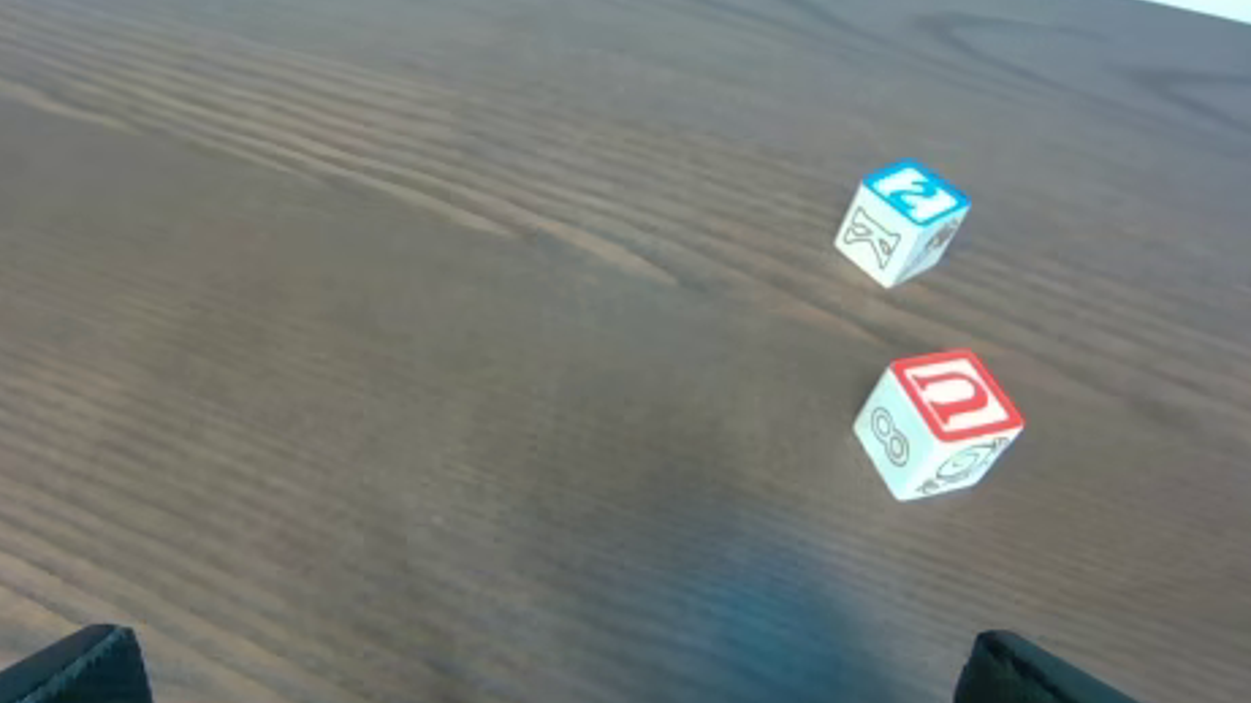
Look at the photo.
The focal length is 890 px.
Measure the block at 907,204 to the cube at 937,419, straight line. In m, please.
0.097 meters

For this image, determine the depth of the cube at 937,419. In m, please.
0.245 meters

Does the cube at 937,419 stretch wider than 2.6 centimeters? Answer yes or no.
Yes

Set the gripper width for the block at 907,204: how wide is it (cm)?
3.7 centimeters

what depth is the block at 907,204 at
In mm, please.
309 millimeters

